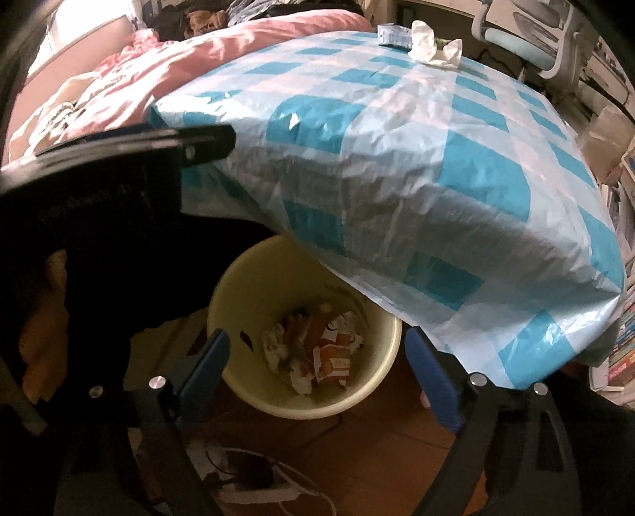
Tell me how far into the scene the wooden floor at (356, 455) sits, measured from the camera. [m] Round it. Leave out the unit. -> 0.37
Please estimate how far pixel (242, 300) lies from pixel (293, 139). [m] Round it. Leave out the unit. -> 0.24
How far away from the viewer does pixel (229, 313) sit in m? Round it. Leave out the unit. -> 0.30
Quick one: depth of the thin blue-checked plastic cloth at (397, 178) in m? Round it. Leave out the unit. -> 0.12
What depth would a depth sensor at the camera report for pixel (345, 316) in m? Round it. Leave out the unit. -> 0.43
